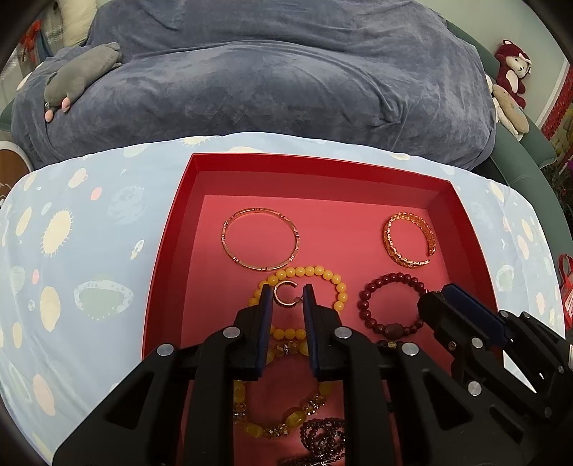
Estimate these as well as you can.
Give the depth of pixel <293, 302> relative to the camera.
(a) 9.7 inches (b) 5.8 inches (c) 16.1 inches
(b)
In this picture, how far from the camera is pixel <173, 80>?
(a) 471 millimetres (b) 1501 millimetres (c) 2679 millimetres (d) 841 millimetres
(a)
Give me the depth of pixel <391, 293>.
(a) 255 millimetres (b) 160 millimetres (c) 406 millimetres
(b)
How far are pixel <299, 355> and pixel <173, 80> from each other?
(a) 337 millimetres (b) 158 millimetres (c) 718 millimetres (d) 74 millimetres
(c)
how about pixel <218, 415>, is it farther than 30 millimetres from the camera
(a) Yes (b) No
(a)
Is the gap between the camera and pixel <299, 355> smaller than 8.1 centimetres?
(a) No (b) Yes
(a)
